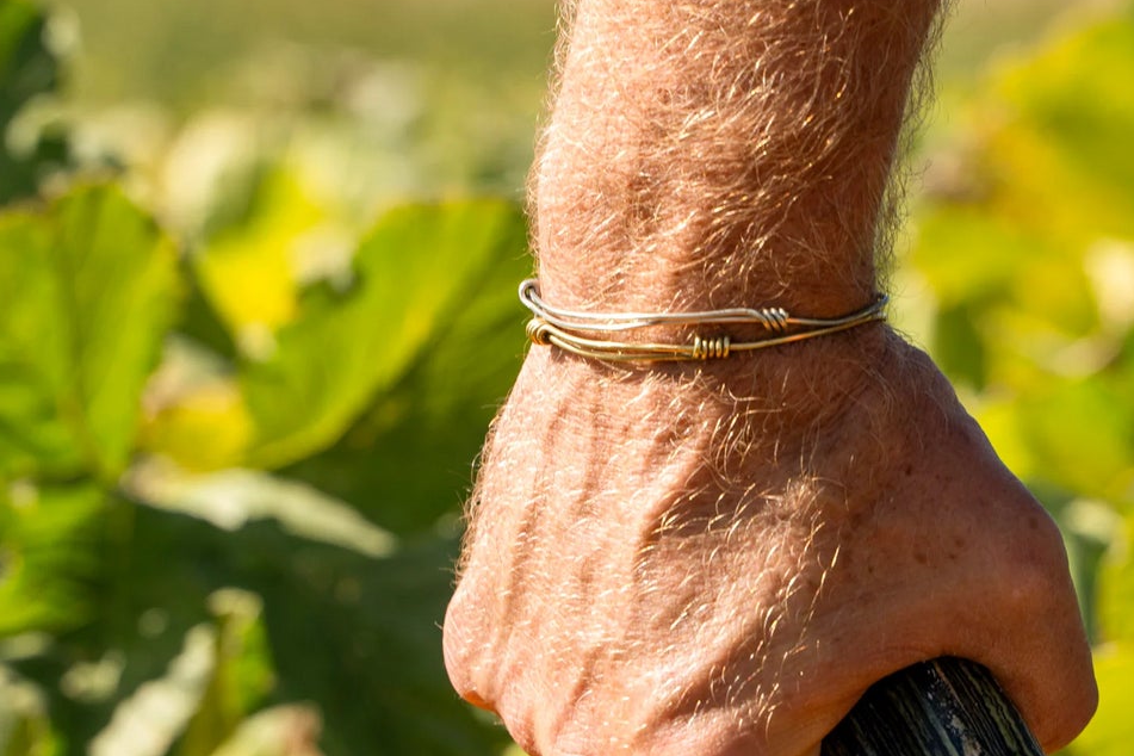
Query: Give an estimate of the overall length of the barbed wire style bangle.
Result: Around 64 mm long.
